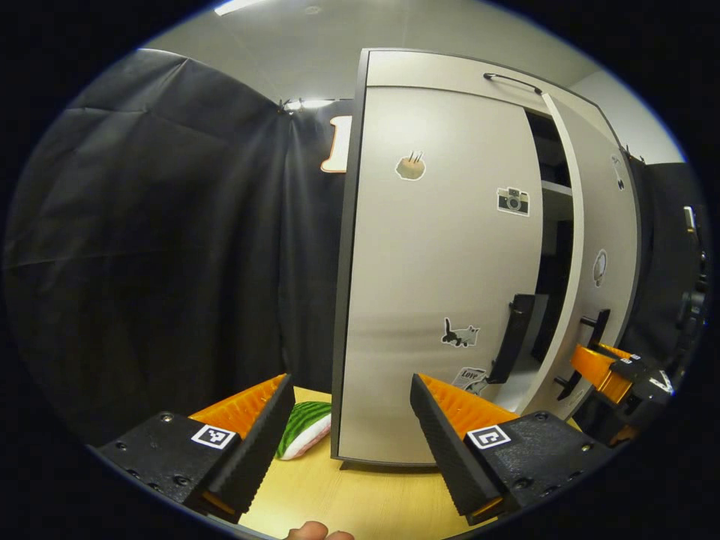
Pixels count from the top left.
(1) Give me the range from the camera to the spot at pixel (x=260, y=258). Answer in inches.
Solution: approximately 34.1 in
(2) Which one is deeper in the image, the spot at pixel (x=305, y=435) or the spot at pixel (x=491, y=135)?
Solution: the spot at pixel (x=305, y=435)
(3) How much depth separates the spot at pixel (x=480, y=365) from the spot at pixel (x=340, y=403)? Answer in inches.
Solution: approximately 2.0 in
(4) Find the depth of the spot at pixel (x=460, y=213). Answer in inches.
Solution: approximately 10.5 in
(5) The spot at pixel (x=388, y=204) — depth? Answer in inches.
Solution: approximately 11.1 in
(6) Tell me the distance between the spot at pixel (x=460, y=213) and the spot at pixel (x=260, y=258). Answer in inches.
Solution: approximately 30.9 in
